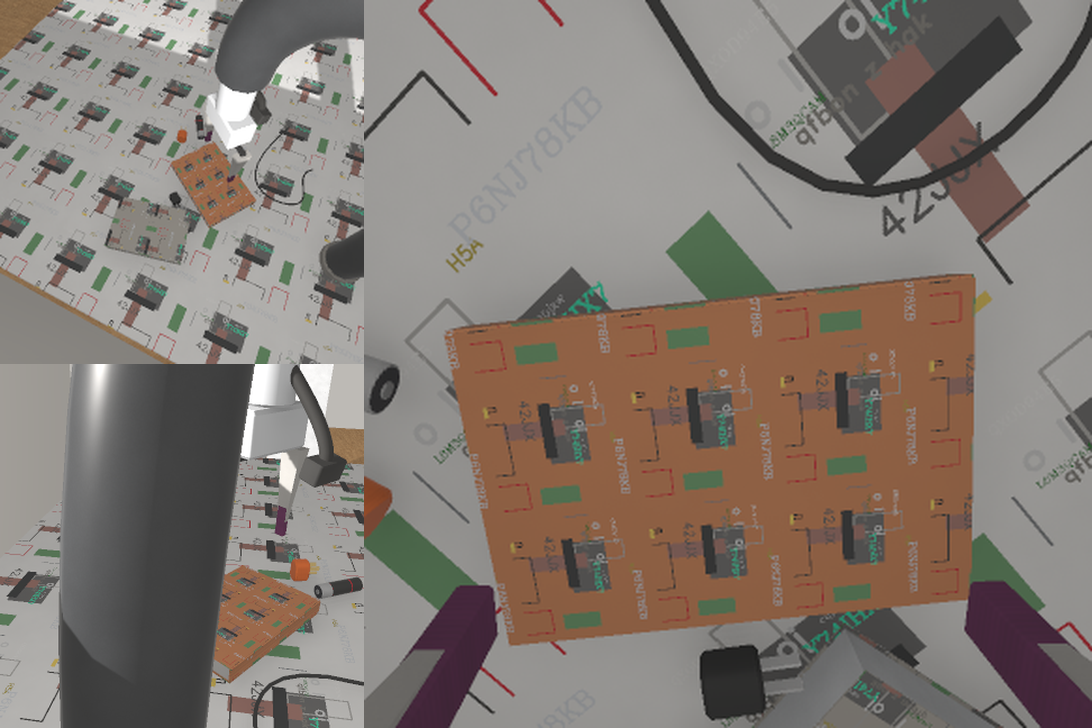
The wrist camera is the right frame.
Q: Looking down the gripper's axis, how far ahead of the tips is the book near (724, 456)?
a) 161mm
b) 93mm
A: b
